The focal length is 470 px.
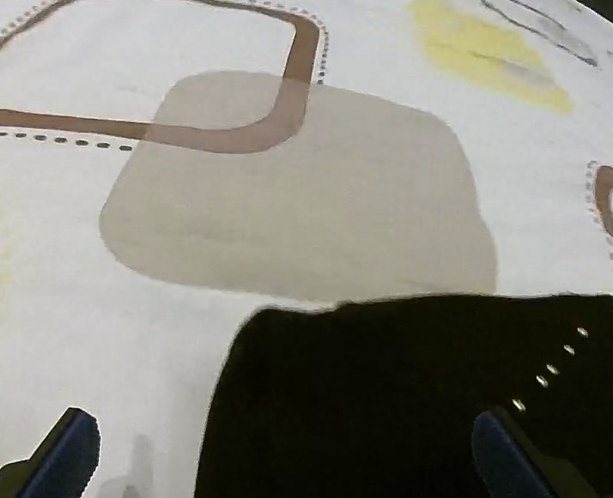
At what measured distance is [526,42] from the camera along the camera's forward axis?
21.04 inches

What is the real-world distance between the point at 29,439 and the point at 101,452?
0.027m

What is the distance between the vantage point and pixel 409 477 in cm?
13.9

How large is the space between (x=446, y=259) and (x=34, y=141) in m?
0.223

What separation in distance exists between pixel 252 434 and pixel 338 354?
0.044 m

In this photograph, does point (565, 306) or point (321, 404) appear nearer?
point (321, 404)

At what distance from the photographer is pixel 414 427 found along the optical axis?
15.2 cm

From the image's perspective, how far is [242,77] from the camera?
0.287 m

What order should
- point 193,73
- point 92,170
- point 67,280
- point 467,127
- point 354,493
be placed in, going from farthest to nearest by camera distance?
point 467,127 > point 193,73 > point 92,170 > point 67,280 > point 354,493

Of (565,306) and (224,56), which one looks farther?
(224,56)

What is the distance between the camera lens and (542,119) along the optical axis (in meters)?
0.375

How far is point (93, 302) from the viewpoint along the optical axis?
0.165 metres

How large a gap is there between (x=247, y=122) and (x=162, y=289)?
12.1 centimetres

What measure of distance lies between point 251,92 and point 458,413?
217 millimetres

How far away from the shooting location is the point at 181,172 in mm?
220

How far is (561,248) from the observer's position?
26.2cm

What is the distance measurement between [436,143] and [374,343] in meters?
0.171

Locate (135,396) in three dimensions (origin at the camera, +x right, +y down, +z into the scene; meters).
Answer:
(-0.059, 0.051, 0.147)

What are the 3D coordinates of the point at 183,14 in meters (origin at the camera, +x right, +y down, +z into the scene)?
(-0.097, -0.191, 0.332)

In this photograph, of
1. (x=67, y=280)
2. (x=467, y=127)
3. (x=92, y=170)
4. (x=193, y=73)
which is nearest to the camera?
(x=67, y=280)

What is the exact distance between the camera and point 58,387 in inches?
5.54

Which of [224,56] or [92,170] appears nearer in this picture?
[92,170]

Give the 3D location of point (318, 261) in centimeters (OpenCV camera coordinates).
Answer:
(0.6, 0.5, 20.6)
